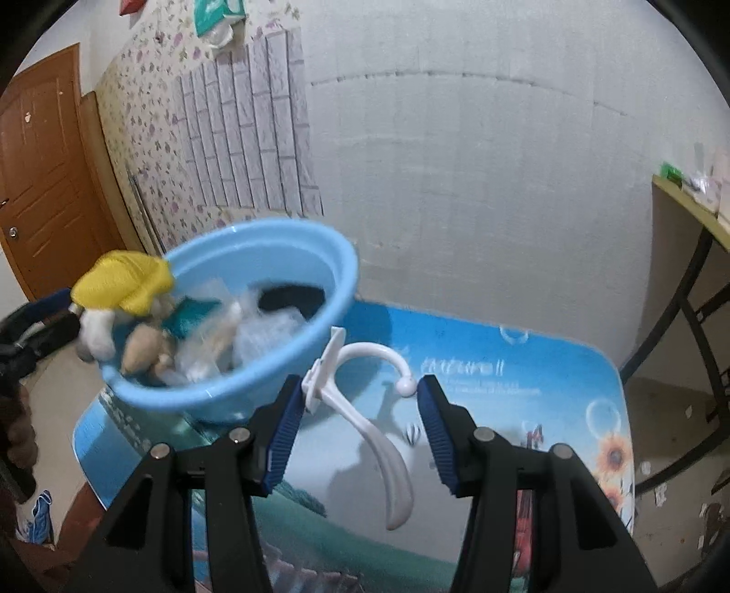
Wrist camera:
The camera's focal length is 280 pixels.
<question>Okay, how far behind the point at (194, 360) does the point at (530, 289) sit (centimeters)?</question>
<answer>49.7</answer>
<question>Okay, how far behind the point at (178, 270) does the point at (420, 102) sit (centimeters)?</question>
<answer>20.9</answer>
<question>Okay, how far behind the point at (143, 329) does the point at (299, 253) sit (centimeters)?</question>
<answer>12.3</answer>
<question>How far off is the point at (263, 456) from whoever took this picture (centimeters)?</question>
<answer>7.0</answer>
